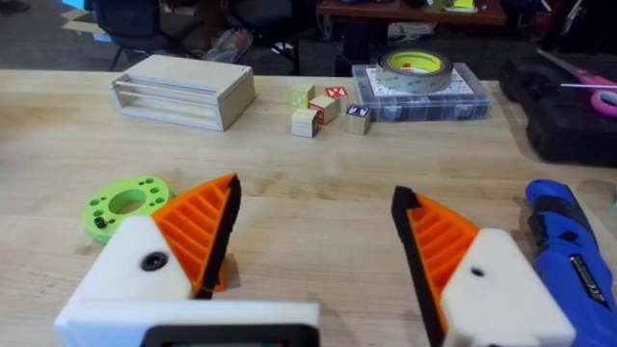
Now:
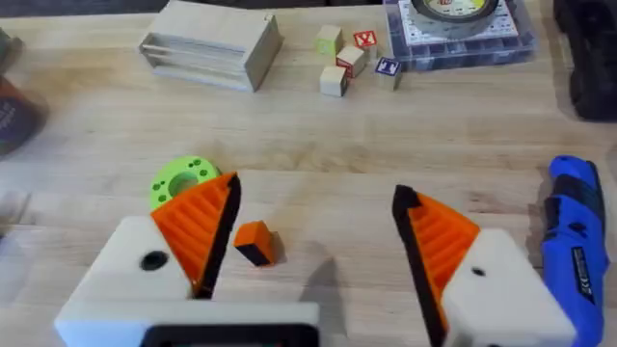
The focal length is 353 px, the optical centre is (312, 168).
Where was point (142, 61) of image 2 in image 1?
[111, 101]
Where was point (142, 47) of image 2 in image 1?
[115, 84]
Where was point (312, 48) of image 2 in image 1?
[285, 102]
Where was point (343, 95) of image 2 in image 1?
[314, 137]
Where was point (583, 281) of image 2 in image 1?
[591, 287]
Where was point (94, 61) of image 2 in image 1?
[61, 102]
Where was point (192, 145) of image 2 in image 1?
[147, 171]
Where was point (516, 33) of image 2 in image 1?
[472, 92]
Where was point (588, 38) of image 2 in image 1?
[535, 95]
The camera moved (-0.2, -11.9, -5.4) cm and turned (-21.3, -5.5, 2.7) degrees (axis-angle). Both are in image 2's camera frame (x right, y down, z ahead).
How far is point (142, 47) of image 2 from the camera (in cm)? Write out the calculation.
Match in image 1: (115, 84)
Lens distortion: small
Corrected for the turn = (115, 84) rotated by (21.3, 5.5, -2.7) degrees = (121, -56)
Shift in y = -56 - 47 = -103 px
Pixels from centre = -56 - 168 = -224 px
Depth = (focal length * move down - pixels from centre * move ahead) / shift = (353 * (-11.9) - (-224) * (-5.4)) / (-103) = (-4200.7 - 1209.6) / (-103) = -5410.3 / (-103) = 52.5 cm
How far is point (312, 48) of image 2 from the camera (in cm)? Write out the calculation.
Match in image 1: (285, 102)
Lens distortion: small
Corrected for the turn = (285, 102) rotated by (21.3, 5.5, -2.7) degrees = (311, -50)
Shift in y = -50 - 48 = -98 px
Pixels from centre = -50 - 168 = -218 px
Depth = (focal length * move down - pixels from centre * move ahead) / shift = (353 * (-11.9) - (-218) * (-5.4)) / (-98) = (-4200.7 - 1177.2) / (-98) = -5377.9 / (-98) = 54.9 cm
